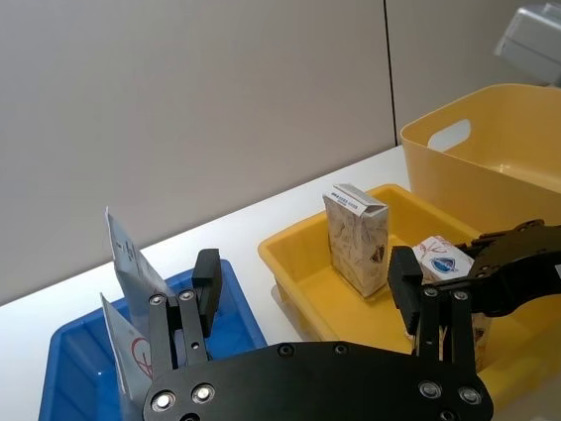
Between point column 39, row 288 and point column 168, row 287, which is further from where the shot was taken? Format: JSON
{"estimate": "point column 39, row 288"}
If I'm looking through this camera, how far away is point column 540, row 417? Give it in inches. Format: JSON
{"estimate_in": 10.7}
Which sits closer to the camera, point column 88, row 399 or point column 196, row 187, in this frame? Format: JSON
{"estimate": "point column 88, row 399"}
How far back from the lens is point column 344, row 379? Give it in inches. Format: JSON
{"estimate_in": 4.1}
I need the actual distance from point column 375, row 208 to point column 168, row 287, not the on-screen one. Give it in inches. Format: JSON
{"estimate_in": 8.0}
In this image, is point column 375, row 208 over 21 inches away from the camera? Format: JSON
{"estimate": false}
